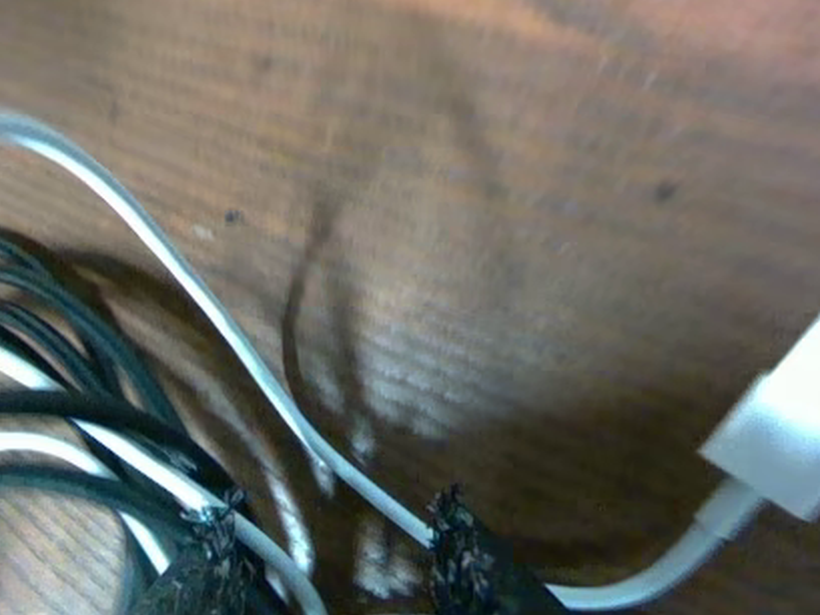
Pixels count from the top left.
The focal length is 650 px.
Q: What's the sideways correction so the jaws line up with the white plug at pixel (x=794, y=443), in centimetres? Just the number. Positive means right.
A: +7
